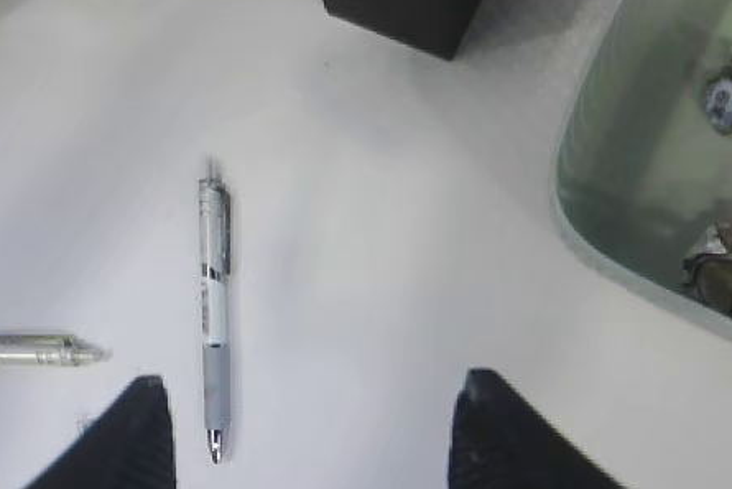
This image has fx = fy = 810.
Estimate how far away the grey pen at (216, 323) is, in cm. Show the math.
Actual span: about 14.7 cm
Opposite edges: (214, 165), (219, 461)
Apparent span = sqrt((219 - 214)^2 + (461 - 165)^2) = 296 px
Distance = focal length * actual span / apparent span = 810 * 14.7 / 296 = 40.2 cm
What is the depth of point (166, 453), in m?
0.111
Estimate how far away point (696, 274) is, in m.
0.346
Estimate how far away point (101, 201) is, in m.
0.426
